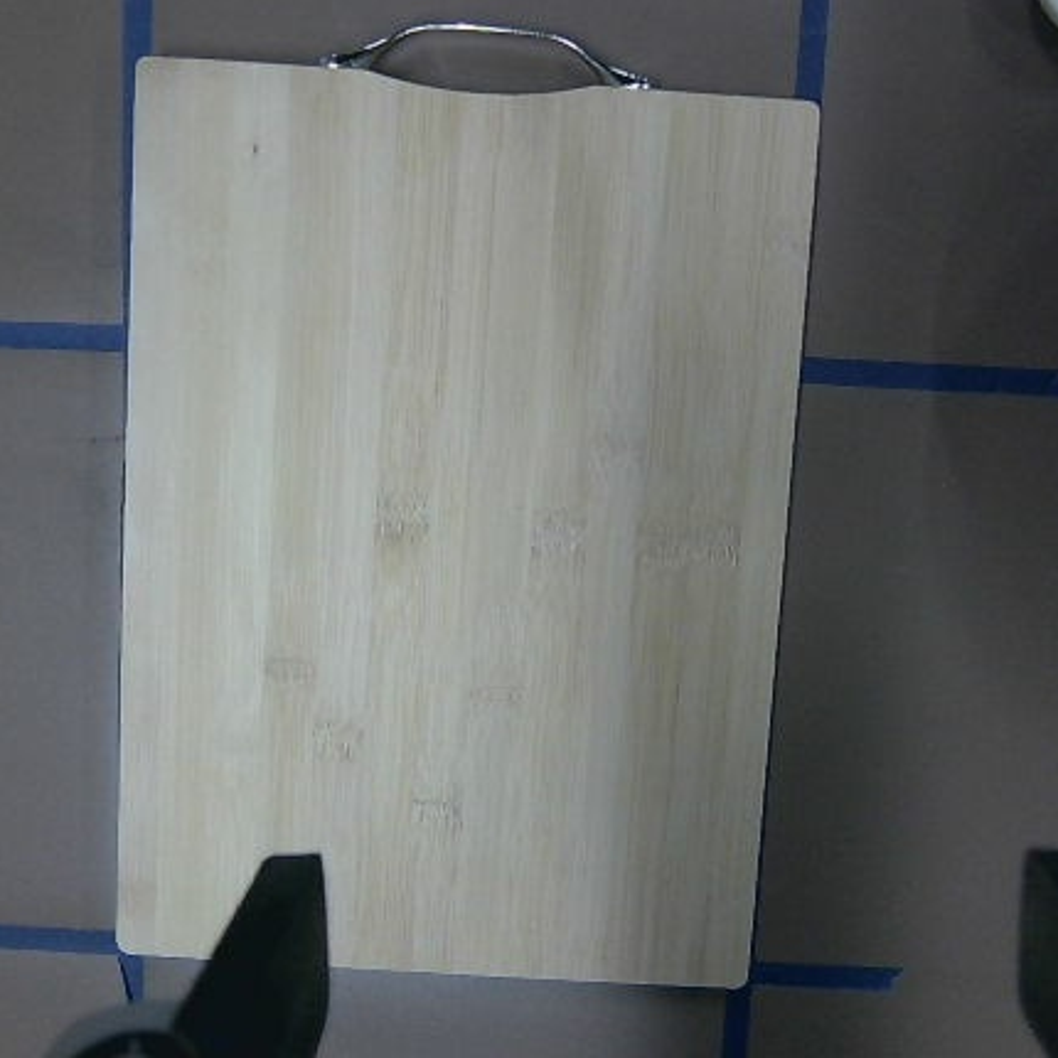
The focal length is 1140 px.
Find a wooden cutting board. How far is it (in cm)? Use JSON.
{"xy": [471, 517], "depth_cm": 42.0}
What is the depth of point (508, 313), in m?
0.41
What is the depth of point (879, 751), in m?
0.44
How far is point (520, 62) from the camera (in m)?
0.41
